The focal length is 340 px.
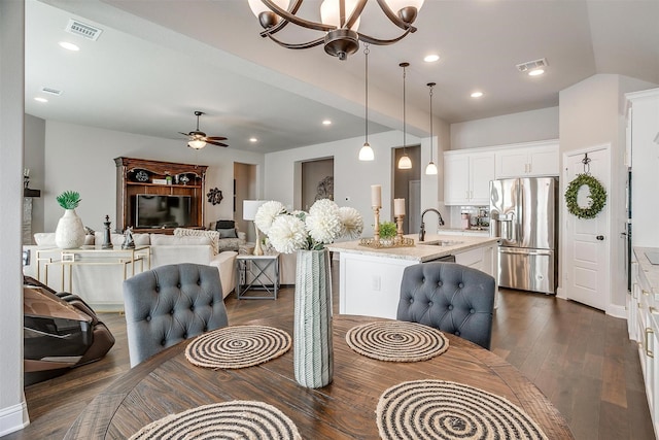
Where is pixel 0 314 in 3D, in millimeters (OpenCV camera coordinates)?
(-1744, 502, 1799)

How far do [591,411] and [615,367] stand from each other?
2.69ft

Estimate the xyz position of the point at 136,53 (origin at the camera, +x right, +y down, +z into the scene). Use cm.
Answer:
(-205, -177, 360)

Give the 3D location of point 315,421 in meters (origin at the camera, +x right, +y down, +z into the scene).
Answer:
(-0.03, 0.48, 0.80)

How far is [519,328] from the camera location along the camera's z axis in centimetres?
345

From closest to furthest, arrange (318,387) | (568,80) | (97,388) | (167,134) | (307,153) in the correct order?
1. (318,387)
2. (97,388)
3. (568,80)
4. (167,134)
5. (307,153)

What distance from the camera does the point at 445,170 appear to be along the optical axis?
605 cm

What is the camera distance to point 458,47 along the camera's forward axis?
3.45 meters

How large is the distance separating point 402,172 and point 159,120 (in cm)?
582

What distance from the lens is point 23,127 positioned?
190 centimetres

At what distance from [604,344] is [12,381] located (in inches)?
171

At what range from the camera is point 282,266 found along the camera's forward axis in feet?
16.4

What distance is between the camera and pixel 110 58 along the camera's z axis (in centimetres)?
371

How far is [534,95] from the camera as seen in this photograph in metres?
4.84

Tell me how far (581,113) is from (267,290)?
4.72m

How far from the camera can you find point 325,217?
938mm

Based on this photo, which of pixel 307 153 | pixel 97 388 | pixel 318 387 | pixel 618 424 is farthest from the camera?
pixel 307 153

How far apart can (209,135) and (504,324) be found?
664 cm

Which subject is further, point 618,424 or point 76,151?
point 76,151

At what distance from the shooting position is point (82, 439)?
0.73 meters

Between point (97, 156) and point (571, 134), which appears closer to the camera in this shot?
point (571, 134)

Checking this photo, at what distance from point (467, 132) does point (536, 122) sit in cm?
108

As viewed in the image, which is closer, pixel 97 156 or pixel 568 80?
pixel 568 80
